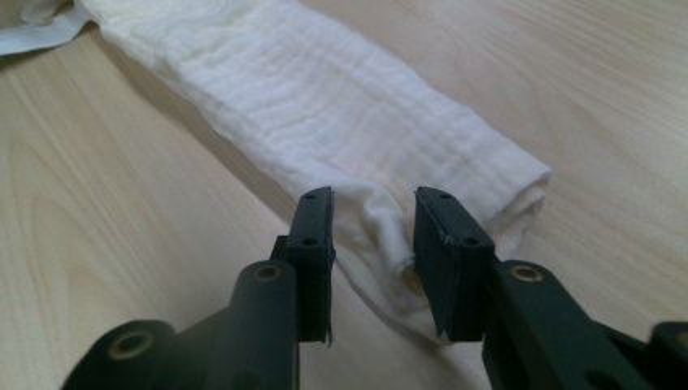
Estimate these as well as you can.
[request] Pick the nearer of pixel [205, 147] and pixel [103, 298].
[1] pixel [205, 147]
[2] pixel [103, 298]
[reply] 2
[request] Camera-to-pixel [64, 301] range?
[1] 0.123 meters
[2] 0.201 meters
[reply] 1
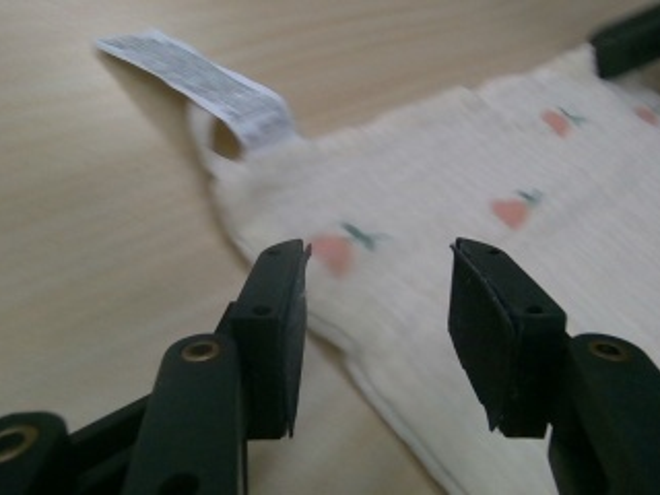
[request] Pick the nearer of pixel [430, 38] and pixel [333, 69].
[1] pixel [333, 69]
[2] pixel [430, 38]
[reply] 1
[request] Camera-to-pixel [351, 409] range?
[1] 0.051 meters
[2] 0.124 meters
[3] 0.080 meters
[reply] 2
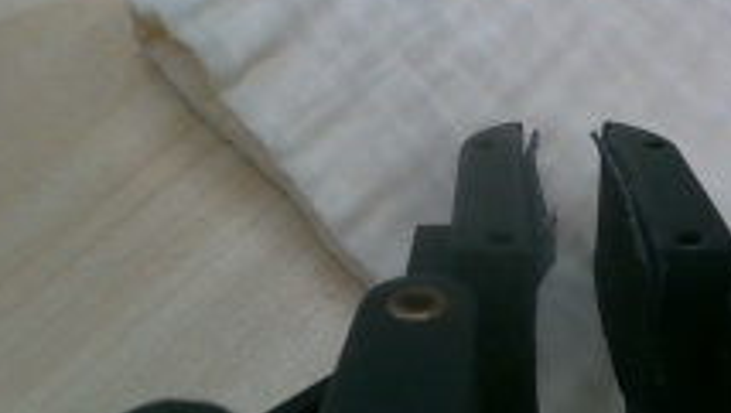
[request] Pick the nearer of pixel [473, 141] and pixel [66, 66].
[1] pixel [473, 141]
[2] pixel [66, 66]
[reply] 1
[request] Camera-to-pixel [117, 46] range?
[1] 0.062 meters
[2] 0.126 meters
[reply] 2
